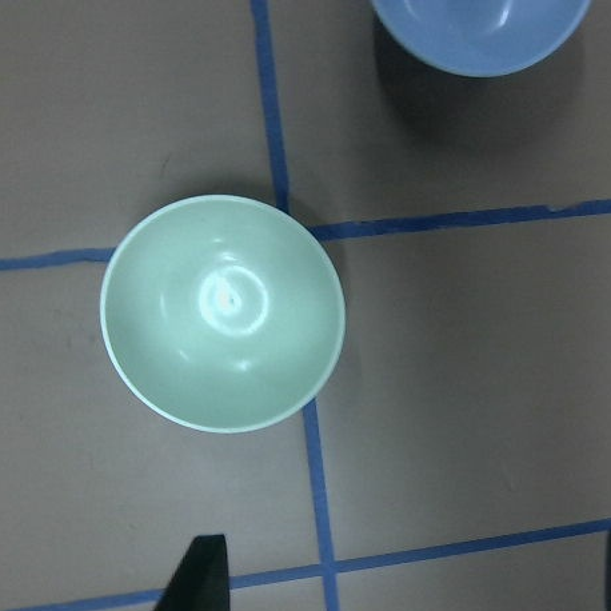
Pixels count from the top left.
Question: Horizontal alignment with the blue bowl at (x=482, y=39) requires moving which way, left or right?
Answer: right

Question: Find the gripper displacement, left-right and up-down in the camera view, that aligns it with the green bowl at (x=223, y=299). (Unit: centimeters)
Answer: left by 10.6, then up by 4.5

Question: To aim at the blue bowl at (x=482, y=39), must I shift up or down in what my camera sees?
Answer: up

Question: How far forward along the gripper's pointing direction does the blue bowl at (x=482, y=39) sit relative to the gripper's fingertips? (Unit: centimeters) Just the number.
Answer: 25.0

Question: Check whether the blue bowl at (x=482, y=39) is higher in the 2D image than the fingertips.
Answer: yes

